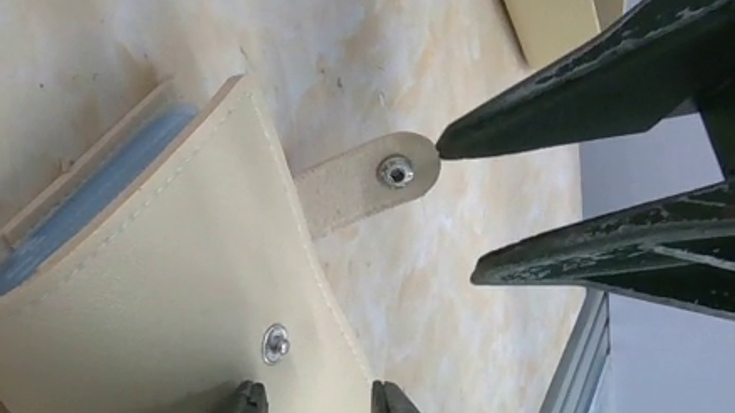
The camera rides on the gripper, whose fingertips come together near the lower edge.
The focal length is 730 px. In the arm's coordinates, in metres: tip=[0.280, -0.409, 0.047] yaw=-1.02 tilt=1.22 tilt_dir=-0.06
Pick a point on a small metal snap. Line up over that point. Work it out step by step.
Small metal snap: pixel (274, 338)
Spot straight below the gripper: (182, 387)
Error right in the image ~ -0.002 m
Error up in the image ~ 0.012 m
Image right, in the arm's axes = (cos(yaw), sin(yaw)) = (cos(-1.02), sin(-1.02)) = (0.523, -0.852)
Image up, in the arm's axes = (-sin(yaw), cos(yaw)) = (0.852, 0.523)
Move = error right * image right + error up * image up = -0.002 * (0.523, -0.852) + 0.012 * (0.852, 0.523) = (0.009, 0.008) m
Target = tip + move = (0.280, -0.409) + (0.009, 0.008) = (0.289, -0.401) m
Distance to move = sqrt(0.009**2 + 0.008**2) = 0.012 m
Lined up before moving (within 0.02 m)? 0.012 < 0.02, so yes
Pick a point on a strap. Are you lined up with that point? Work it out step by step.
Strap: pixel (383, 173)
Spot straight below the gripper: (182, 387)
Error right in the image ~ 0.045 m
Error up in the image ~ 0.054 m
Image right, in the arm's axes = (cos(yaw), sin(yaw)) = (cos(-1.02), sin(-1.02)) = (0.523, -0.852)
Image up, in the arm's axes = (-sin(yaw), cos(yaw)) = (0.852, 0.523)
Move = error right * image right + error up * image up = 0.045 * (0.523, -0.852) + 0.054 * (0.852, 0.523) = (0.070, -0.010) m
Target = tip + move = (0.280, -0.409) + (0.070, -0.010) = (0.350, -0.419) m
Distance to move = sqrt(0.070**2 + (-0.010)**2) = 0.071 m
Lined up (within 0.02 m)? 0.071 >= 0.02, so no
